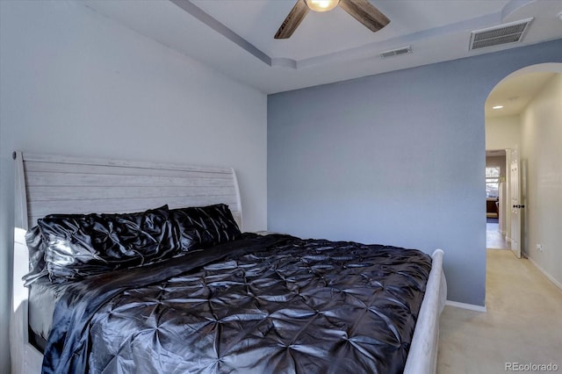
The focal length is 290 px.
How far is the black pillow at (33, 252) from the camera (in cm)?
173.1
